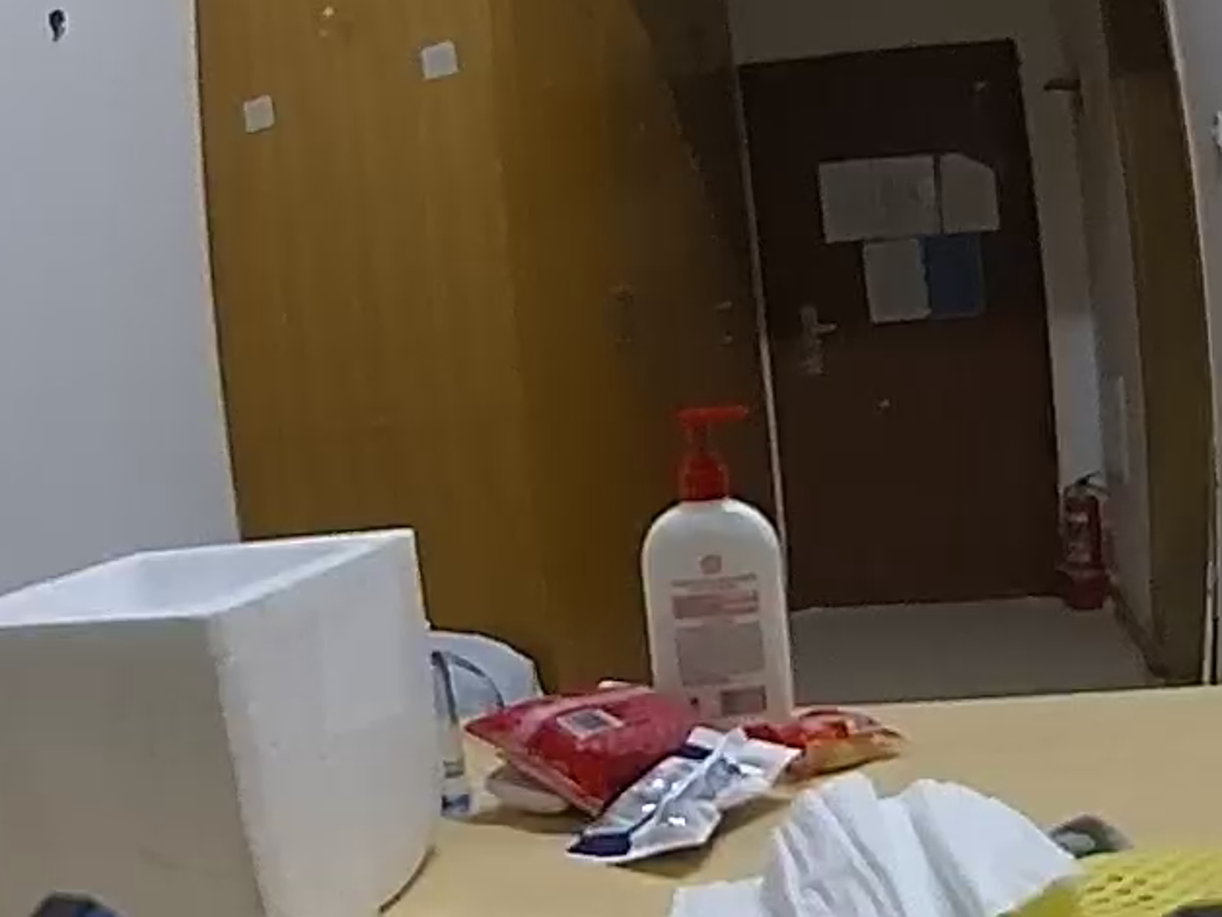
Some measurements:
real length of the red snack bag near column 573, row 746	0.101 meters.
distance camera to the red snack bag near column 573, row 746	0.603 meters.
3D dist the tall wooden wardrobe near column 464, row 16 to the white foam box near column 183, row 736	1.753 meters.
